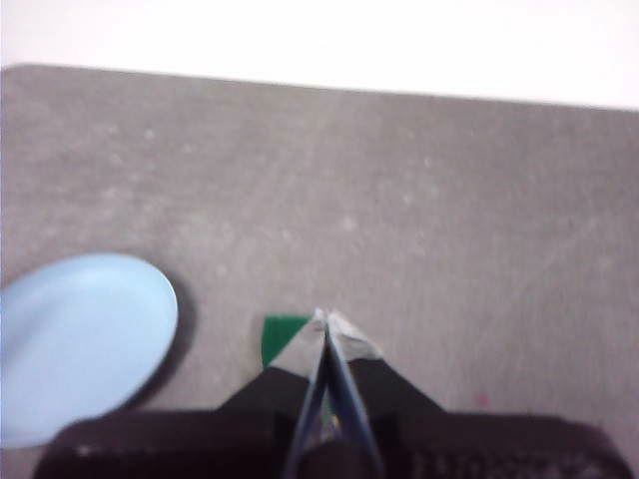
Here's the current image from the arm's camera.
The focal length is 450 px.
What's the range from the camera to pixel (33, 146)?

around 0.690 m

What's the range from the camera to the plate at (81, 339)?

around 0.434 m

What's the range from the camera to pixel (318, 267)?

around 0.493 m

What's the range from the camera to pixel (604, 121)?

around 0.682 m

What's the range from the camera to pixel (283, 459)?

around 0.068 m

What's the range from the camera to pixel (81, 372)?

around 0.408 m

